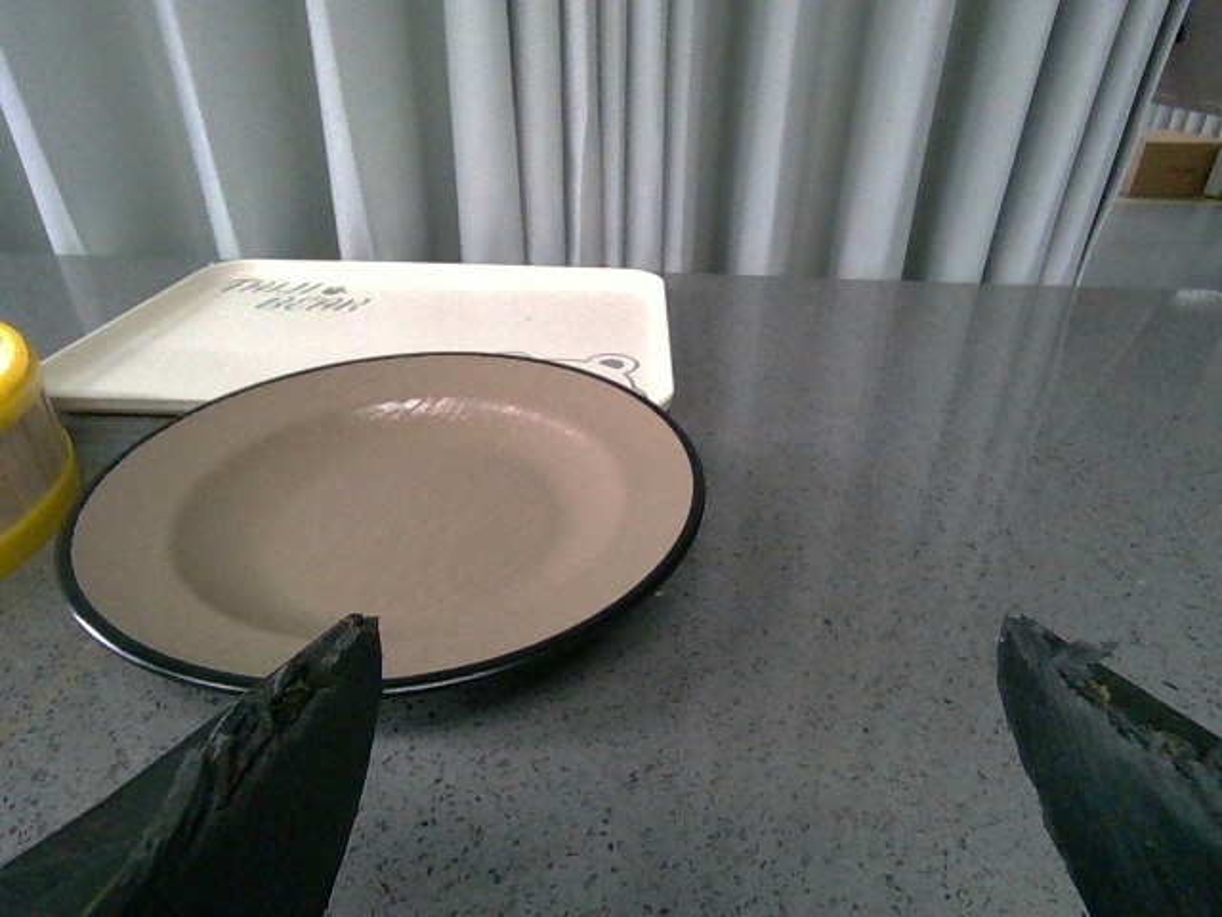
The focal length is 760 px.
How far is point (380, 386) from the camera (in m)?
0.365
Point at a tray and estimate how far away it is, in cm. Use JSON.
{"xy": [382, 318], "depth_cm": 57.3}
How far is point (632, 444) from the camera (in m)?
0.321
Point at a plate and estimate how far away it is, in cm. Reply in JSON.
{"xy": [382, 507], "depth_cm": 32.3}
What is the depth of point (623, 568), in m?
0.246
